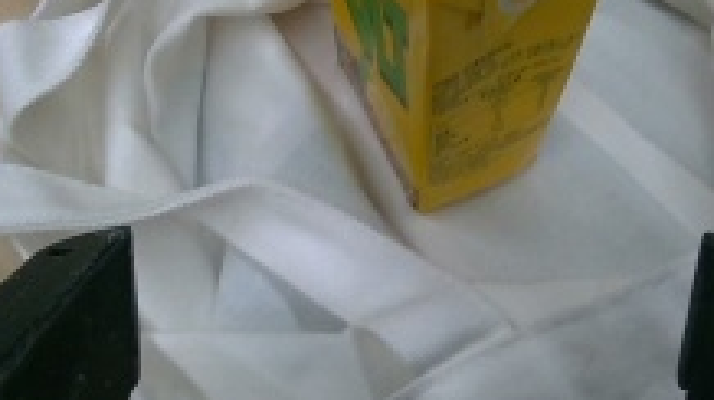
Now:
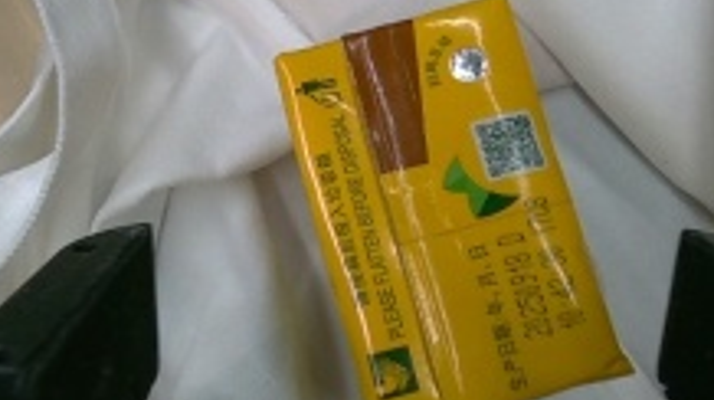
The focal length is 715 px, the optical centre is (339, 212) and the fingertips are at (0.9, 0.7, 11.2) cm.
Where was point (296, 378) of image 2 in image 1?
[346, 164]
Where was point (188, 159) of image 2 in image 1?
out of view
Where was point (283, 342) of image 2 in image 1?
[328, 136]
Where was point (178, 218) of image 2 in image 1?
[220, 54]
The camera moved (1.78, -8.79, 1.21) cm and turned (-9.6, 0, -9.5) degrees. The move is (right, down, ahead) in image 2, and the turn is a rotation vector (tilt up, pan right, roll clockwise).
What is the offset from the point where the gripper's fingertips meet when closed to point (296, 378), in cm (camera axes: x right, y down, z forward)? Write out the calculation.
Match in image 1: (346, 164)
Lens distortion: small
With the camera's turn undone = (346, 164) rotated by (9.6, 0, 9.5) degrees = (364, 44)
Disparity in y = 44 - 378 = -334 px
Pixels from centre = 44 - 212 = -168 px
Depth = (focal length * move down - pixels from centre * move ahead) / disparity = (715 * (-8.79) - (-168) * 1.21) / (-334) = (-6284.85 - (-203.28)) / (-334) = -6081.57 / (-334) = 18.2 cm
Right of the camera = (x - centre x) * depth / focal length = (296 - 339) * 18.2 / 715 = -1.1 cm
Down from the camera = (y - centre y) * depth / focal length = (378 - 212) * 18.2 / 715 = 4.2 cm
From the fingertips = (right, down, depth) - fingertips = (-1.1, 4.2, 18.2) - (0.9, 0.7, 11.2) = (-2.0, 3.5, 7.0) cm
Would the fingertips close on that exact spot? no
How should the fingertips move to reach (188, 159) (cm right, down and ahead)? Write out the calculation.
Match in image 1: out of view, so can't triangulate
Depth ≈ 18.2 cm
Right of the camera = (x - centre x) * depth / focal length = (188 - 339) * 18.2 / 715 = -3.8 cm
Down from the camera = (y - centre y) * depth / focal length = (159 - 212) * 18.2 / 715 = -1.3 cm
From the fingertips = (right, down, depth) - fingertips = (-3.8, -1.3, 18.2) - (0.9, 0.7, 11.2) = (-4.7, -2.0, 7.0) cm
Would the fingertips close on that exact spot? no
